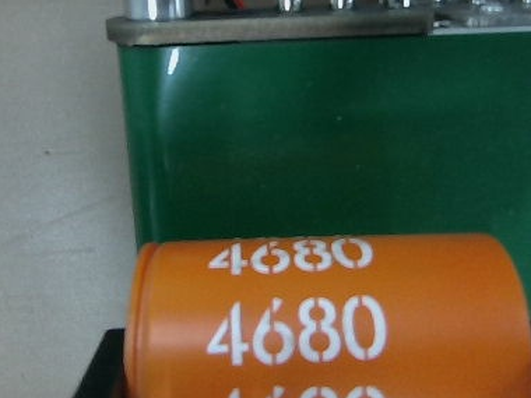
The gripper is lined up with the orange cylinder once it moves 0.2 cm to the right and 1.7 cm up.
